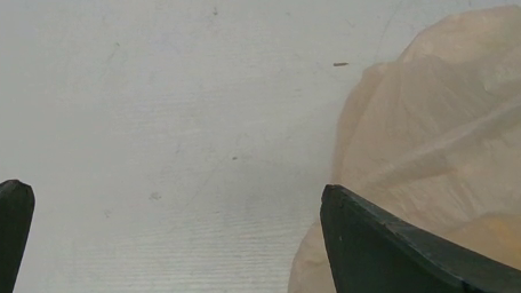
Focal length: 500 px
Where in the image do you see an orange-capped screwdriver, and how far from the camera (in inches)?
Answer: I can't find the orange-capped screwdriver in this picture.
Is the bag seen at (x=509, y=143) inside 10 inches of the manipulator's finger tips? Reply YES or NO.
Answer: YES
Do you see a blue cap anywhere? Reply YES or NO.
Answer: NO
